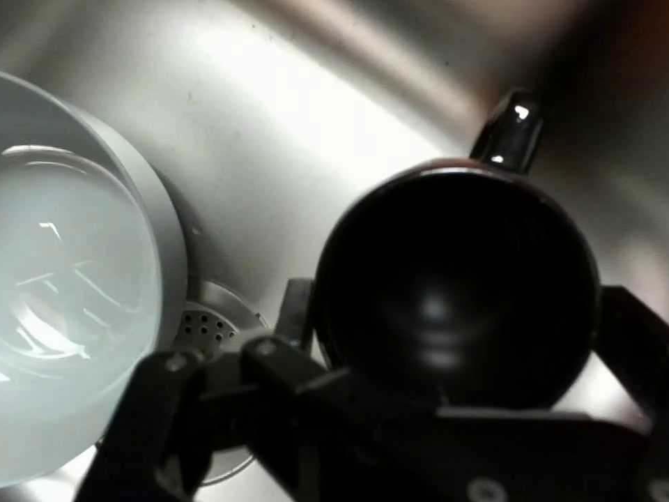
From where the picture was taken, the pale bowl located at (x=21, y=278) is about 11.1 inches away.
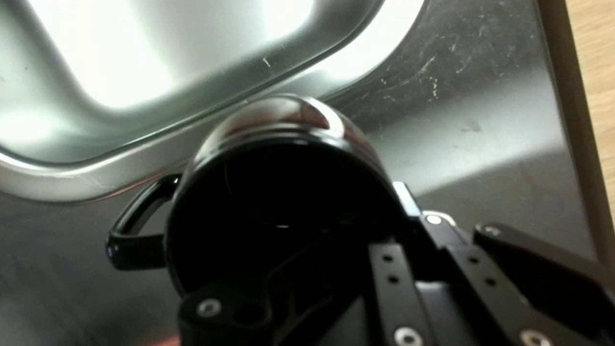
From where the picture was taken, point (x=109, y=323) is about 12.5 inches away.
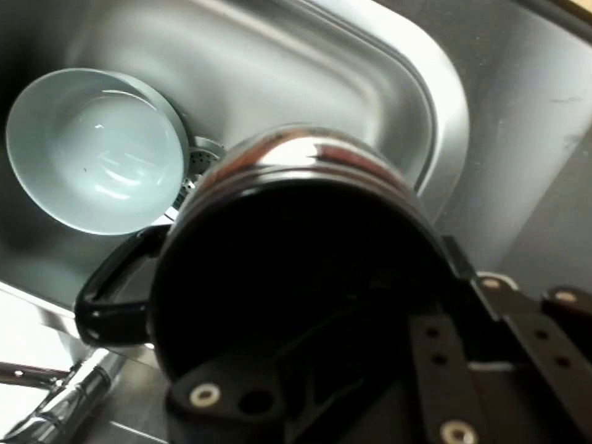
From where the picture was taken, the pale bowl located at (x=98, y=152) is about 21.6 inches away.
